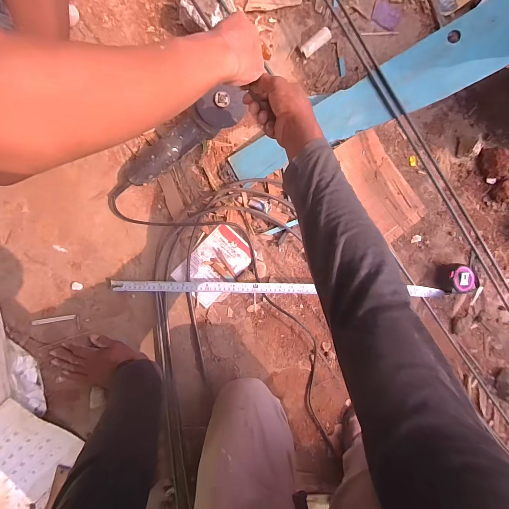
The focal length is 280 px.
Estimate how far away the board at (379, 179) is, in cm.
66.2
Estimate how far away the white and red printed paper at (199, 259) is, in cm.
63.4
